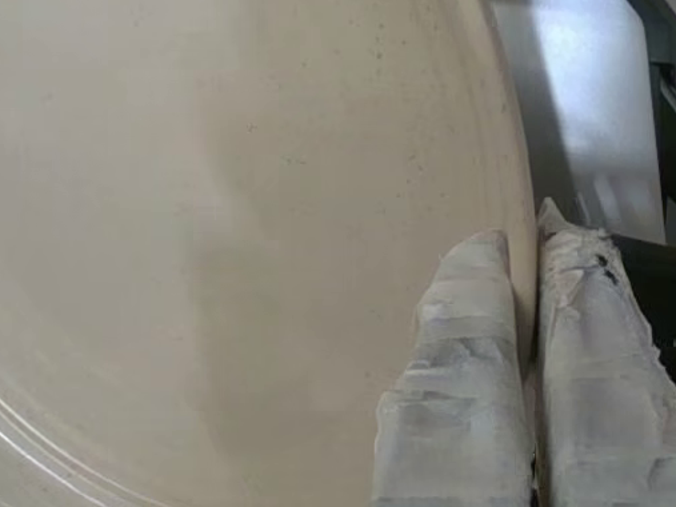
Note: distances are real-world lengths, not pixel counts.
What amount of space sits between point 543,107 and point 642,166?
0.218 feet

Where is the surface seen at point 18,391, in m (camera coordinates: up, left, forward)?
(-0.036, 0.082, 0.233)

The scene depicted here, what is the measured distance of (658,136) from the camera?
47.7cm

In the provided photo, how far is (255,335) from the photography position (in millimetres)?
200

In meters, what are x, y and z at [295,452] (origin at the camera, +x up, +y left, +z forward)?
(-0.046, 0.009, 0.200)

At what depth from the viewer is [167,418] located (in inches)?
8.62

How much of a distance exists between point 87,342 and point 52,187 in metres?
0.039

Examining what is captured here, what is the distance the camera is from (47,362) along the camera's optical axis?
0.755ft

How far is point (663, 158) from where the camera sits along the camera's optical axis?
481 millimetres

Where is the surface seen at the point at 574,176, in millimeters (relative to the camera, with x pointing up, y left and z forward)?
(45, -137, 488)

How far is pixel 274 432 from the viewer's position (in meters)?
0.203

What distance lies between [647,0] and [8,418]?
0.381 metres

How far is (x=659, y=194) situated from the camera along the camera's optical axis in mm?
480

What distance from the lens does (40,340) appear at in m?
0.230

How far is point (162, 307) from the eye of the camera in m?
0.213
